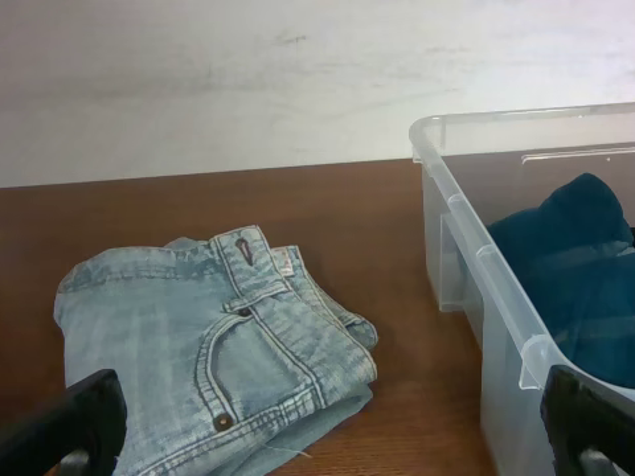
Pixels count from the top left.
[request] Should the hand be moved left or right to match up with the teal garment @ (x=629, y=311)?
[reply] Right
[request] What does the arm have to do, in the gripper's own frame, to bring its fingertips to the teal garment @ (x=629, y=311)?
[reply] 17.2cm to the right; 7.5cm down; 13.5cm forward
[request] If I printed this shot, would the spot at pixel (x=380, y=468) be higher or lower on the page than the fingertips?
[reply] Lower
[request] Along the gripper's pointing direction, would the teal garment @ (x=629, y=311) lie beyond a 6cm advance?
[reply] Yes
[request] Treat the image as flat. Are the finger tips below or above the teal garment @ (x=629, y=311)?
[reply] Below
